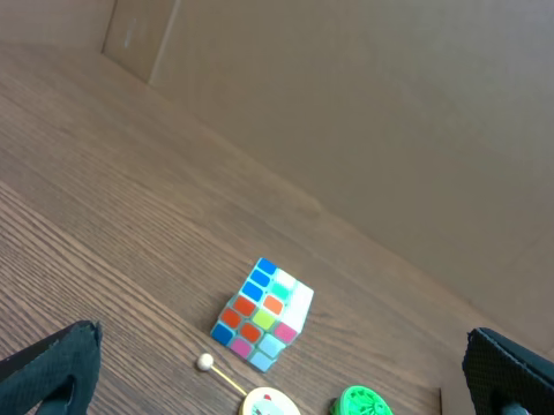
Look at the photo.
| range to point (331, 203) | 62.6 centimetres |
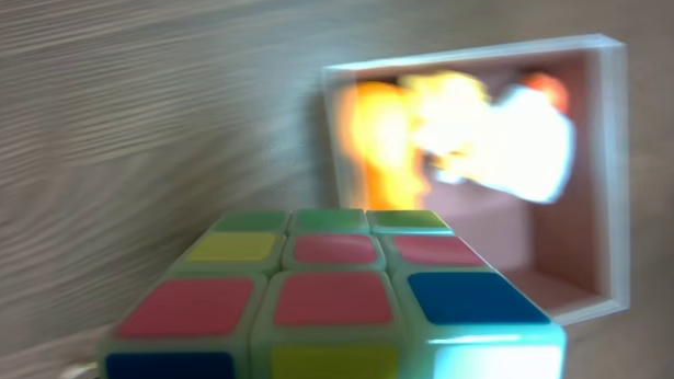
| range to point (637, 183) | 36.7 centimetres |
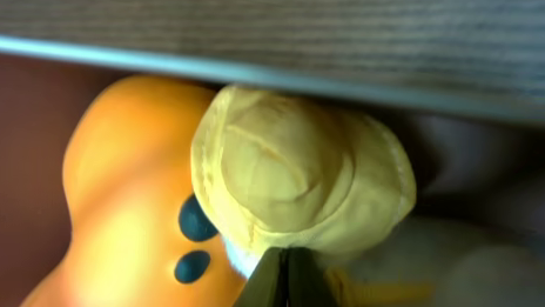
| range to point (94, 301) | 9.2 centimetres |
